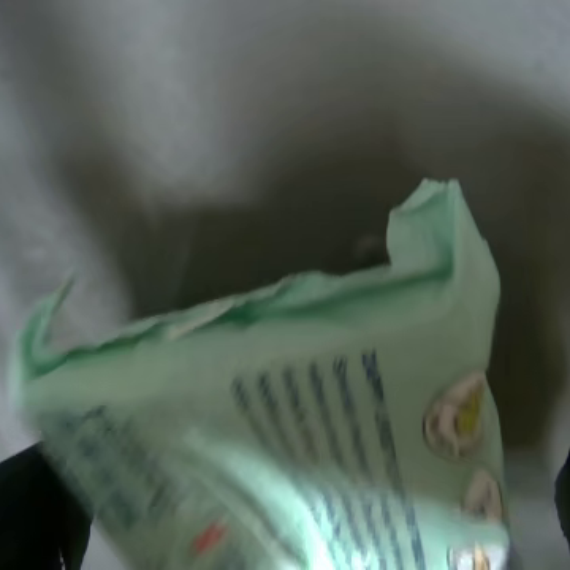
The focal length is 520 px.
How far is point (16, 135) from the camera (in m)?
0.090
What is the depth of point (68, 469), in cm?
7.5
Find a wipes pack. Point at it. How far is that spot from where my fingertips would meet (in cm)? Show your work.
Where the fingertips would meet: pixel (316, 468), depth ≈ 9.5 cm
Wipes pack: pixel (268, 429), depth ≈ 7.2 cm
Forward = object depth - fingertip depth = 7.2 - 9.5 = -2.3 cm
Right of the fingertips ≈ -0.7 cm
Down from the fingertips ≈ -1.4 cm
Straight-line distance = √(forward² + right² + down²) = √((-2.3)² + (-0.7)² + (-1.4)²) = 2.8 cm
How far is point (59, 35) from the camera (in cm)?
8.3
